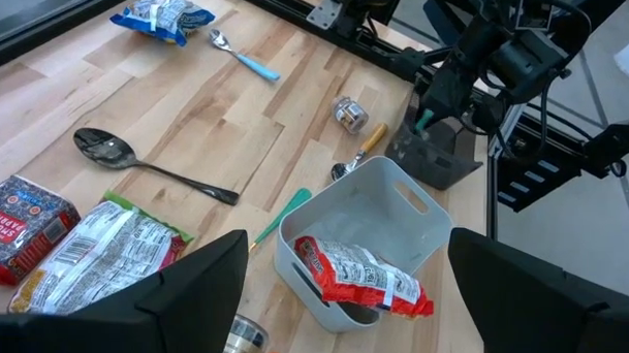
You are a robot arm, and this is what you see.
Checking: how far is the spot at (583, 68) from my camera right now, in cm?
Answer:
329.7 cm.
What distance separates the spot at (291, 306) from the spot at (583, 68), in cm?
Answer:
417.0 cm.
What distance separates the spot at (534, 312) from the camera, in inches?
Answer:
2.7 in.
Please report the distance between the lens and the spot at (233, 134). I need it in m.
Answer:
0.491 m.
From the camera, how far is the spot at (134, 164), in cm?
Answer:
41.6 cm.
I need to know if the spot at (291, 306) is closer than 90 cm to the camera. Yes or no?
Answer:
Yes.
